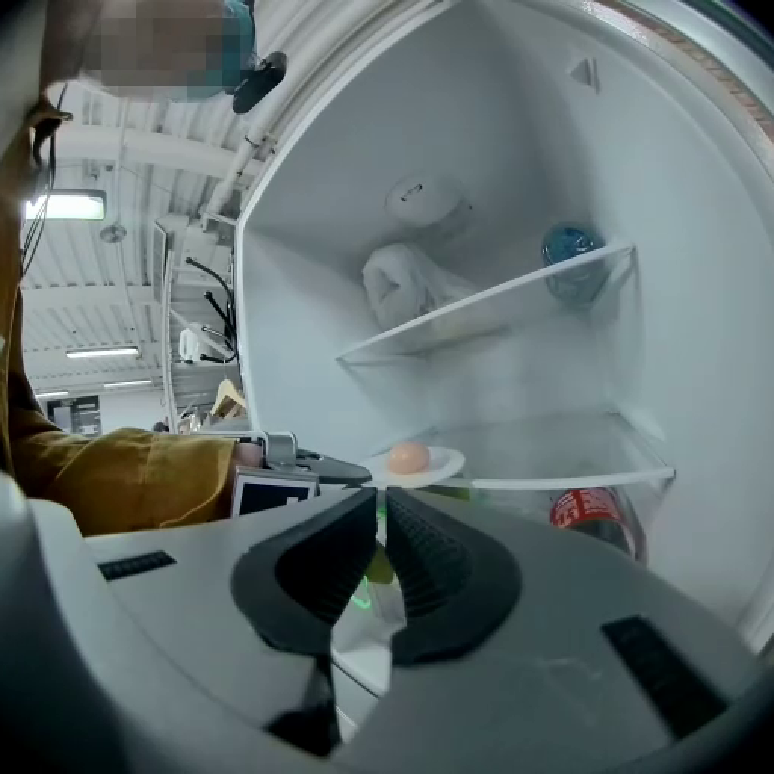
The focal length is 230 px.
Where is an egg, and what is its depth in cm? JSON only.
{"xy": [410, 458], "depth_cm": 28.4}
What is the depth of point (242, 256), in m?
0.289
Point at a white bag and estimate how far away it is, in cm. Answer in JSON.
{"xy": [405, 286], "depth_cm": 39.4}
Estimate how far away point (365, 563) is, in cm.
9.4
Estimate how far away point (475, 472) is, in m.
0.499
